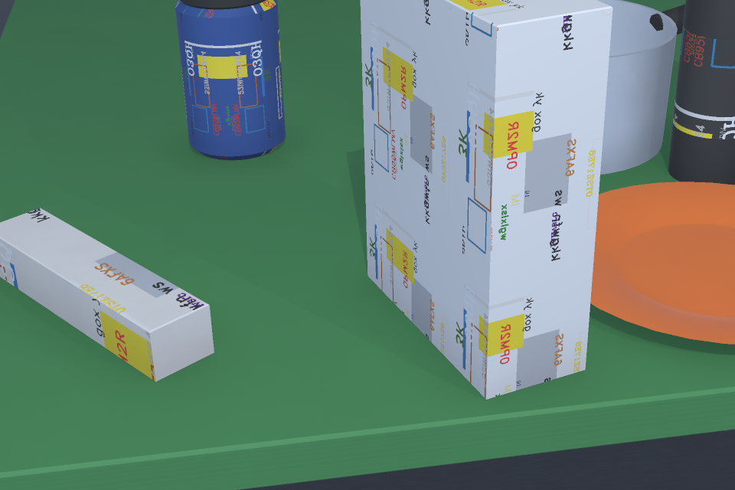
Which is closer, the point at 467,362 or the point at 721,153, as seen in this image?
the point at 467,362

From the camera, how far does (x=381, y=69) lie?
26.42 inches

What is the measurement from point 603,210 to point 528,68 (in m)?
0.279

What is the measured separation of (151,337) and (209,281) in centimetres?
12.1

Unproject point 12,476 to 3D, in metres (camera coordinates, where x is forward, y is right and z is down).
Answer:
(0.594, -0.181, 0.118)

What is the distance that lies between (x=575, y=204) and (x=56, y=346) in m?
0.320

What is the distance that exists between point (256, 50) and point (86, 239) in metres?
0.232

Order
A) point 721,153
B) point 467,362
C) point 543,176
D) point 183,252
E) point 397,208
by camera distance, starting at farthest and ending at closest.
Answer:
1. point 721,153
2. point 183,252
3. point 397,208
4. point 467,362
5. point 543,176

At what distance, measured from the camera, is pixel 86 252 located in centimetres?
73.1

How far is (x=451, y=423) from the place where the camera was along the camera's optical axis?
0.623 m

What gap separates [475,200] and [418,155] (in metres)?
0.065

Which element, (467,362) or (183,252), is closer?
(467,362)

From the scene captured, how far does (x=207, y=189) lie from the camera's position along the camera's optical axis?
0.891 metres

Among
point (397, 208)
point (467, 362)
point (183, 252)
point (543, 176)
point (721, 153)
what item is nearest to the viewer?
point (543, 176)

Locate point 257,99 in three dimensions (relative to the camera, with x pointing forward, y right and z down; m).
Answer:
(0.916, -0.086, -0.115)

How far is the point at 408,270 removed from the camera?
0.699 m

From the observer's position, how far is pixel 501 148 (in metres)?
0.570

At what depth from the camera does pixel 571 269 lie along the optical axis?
24.57 inches

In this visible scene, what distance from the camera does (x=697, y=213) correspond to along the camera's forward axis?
818 millimetres

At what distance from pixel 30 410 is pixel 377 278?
9.10 inches

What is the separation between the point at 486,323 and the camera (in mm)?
617

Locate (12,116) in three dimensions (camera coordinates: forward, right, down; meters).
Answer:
(1.037, -0.316, -0.114)

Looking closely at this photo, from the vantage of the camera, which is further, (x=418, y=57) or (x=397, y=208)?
(x=397, y=208)
